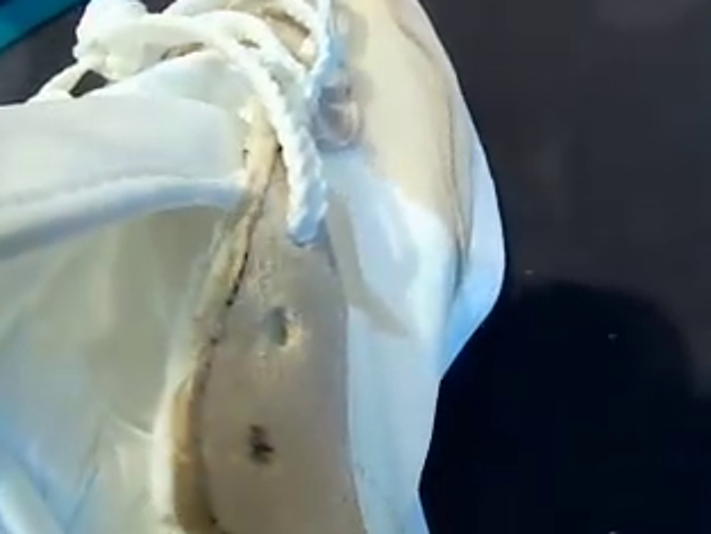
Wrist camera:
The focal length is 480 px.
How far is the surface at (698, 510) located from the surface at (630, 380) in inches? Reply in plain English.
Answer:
As the crow flies, the surface at (698, 510) to the surface at (630, 380) is 2.1 inches.
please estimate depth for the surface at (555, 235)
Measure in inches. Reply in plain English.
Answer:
The surface at (555, 235) appears at a camera distance of 6.1 inches.
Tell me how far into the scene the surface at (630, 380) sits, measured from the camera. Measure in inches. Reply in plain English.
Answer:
In this image, the depth of the surface at (630, 380) is roughly 5.4 inches.
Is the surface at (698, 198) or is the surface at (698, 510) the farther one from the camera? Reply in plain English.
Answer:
Between the surface at (698, 510) and the surface at (698, 198), the one that lies farther from the camera is the surface at (698, 198).
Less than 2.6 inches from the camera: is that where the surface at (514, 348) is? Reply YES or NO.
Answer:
NO
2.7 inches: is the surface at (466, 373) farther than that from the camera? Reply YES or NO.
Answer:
YES
